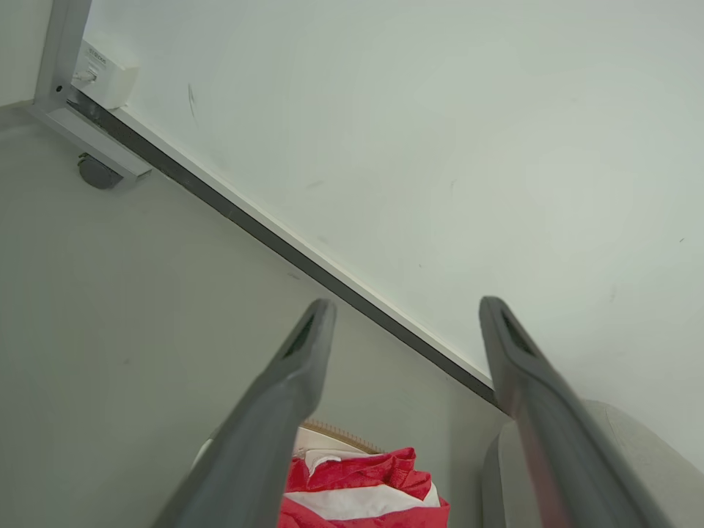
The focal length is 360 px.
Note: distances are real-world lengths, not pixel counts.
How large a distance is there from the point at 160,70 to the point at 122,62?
0.057 meters

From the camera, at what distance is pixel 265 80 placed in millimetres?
659

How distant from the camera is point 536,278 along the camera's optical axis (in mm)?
720

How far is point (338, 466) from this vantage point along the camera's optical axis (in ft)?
1.391

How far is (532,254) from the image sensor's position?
0.697 m

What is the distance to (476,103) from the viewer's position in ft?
1.941

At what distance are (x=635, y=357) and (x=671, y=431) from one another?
328mm

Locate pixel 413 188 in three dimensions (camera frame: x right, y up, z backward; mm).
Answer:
(121, 146, -690)

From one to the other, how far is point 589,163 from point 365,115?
16.07 inches

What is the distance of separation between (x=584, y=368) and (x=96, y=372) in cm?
96.6

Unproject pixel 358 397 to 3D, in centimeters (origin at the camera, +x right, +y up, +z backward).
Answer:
(1.3, -26.4, -70.1)

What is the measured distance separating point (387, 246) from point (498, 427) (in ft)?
1.862

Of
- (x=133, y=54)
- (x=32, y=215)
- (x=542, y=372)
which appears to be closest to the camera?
(x=542, y=372)

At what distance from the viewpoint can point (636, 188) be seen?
58.7cm

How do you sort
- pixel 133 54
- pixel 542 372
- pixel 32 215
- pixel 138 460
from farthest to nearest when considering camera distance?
pixel 133 54 → pixel 32 215 → pixel 138 460 → pixel 542 372

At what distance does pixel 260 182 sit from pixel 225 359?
0.359 meters

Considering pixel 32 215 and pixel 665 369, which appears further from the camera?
pixel 665 369

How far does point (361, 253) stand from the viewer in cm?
79.0

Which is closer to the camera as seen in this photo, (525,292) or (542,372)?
(542,372)

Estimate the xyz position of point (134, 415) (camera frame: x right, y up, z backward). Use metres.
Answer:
(-0.278, -0.195, -0.479)

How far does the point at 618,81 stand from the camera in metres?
0.522

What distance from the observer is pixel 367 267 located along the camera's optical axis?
2.639 feet

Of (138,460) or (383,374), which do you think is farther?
(383,374)
